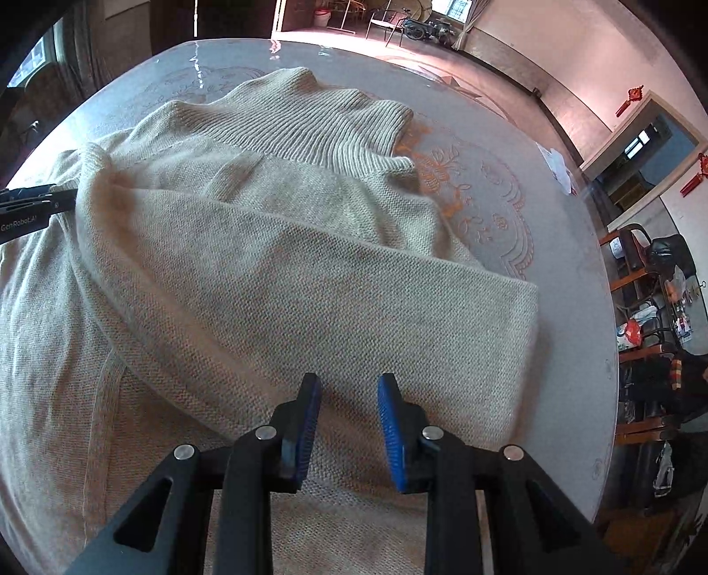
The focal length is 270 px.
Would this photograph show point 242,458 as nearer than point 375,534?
Yes

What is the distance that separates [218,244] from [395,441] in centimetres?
14.2

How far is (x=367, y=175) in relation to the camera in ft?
0.67

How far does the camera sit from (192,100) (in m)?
0.21

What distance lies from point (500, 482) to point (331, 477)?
8.3 centimetres

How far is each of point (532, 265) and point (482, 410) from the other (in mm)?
167

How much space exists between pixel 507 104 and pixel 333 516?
5.00m

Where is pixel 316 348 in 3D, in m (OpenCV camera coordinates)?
(-0.017, 0.020, 0.139)

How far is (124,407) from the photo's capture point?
0.10 metres

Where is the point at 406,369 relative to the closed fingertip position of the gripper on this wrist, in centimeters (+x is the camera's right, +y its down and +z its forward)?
(3.0, -0.5, 1.2)

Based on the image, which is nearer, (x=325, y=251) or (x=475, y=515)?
(x=475, y=515)

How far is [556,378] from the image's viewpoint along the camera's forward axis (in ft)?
0.59

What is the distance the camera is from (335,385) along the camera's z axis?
0.13m

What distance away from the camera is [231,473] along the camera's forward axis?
2.32 inches

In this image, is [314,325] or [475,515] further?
[314,325]

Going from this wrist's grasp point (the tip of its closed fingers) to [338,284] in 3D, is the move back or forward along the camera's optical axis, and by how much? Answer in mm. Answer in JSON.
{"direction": "forward", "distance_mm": 25}

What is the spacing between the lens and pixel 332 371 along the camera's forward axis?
5.36 inches

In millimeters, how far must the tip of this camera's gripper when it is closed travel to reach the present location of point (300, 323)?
41

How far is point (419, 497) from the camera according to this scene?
12.1 centimetres

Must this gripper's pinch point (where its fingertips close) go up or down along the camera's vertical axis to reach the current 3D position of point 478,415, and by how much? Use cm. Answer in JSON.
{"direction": "down", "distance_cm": 2.3}

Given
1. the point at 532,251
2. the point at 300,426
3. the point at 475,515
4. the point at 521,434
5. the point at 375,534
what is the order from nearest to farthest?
the point at 475,515 → the point at 300,426 → the point at 375,534 → the point at 521,434 → the point at 532,251

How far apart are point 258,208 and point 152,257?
8.0 centimetres

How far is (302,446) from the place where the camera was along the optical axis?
0.254 feet

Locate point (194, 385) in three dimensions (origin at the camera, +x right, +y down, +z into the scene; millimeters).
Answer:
(-73, 36, 110)

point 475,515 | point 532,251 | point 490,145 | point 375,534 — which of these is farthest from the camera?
point 490,145

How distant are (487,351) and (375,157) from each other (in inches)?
7.26

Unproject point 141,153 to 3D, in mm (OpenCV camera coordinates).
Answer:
(-197, -149, 172)
